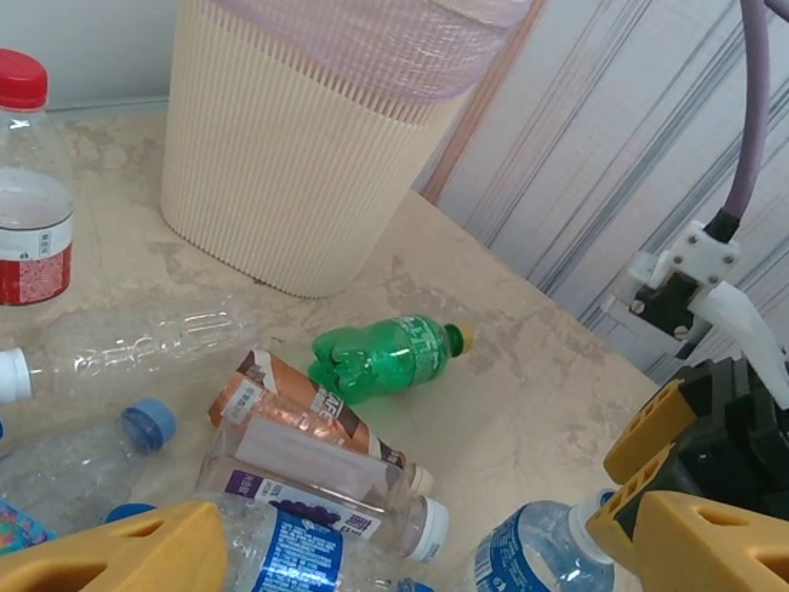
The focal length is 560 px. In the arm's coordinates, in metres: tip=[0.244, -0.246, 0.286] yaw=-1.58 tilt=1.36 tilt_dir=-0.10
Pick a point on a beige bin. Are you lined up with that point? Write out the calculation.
Beige bin: at (319, 87)
Where the gripper would land if lowered straight down: below the picture
Offset right in the picture ≈ -0.053 m
Offset up in the picture ≈ 0.353 m
Picture right, in the arm's axes = (cos(yaw), sin(yaw)) = (cos(-1.58), sin(-1.58)) = (-0.009, -1.000)
Picture up, in the arm's axes = (-sin(yaw), cos(yaw)) = (1.000, -0.009)
Move = offset right * picture right + offset up * picture up = -0.053 * (-0.009, -1.000) + 0.353 * (1.000, -0.009) = (0.353, 0.050) m
New position = tip + move = (0.244, -0.246) + (0.353, 0.050) = (0.597, -0.196) m
Distance to move = sqrt(0.353^2 + 0.050^2) = 0.357 m
Lined up (within 0.02 m)? 0.357 >= 0.02, so no
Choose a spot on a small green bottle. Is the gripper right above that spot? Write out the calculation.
Small green bottle: at (386, 356)
Where the gripper would land if lowered straight down: below the picture
Offset right in the picture ≈ 0.063 m
Offset up in the picture ≈ 0.272 m
Picture right, in the arm's axes = (cos(yaw), sin(yaw)) = (cos(-1.58), sin(-1.58)) = (-0.009, -1.000)
Picture up, in the arm's axes = (-sin(yaw), cos(yaw)) = (1.000, -0.009)
Move = offset right * picture right + offset up * picture up = 0.063 * (-0.009, -1.000) + 0.272 * (1.000, -0.009) = (0.271, -0.065) m
New position = tip + move = (0.244, -0.246) + (0.271, -0.065) = (0.515, -0.311) m
Distance to move = sqrt(0.271^2 + (-0.065)^2) = 0.279 m
Lined up (within 0.02 m)? 0.279 >= 0.02, so no
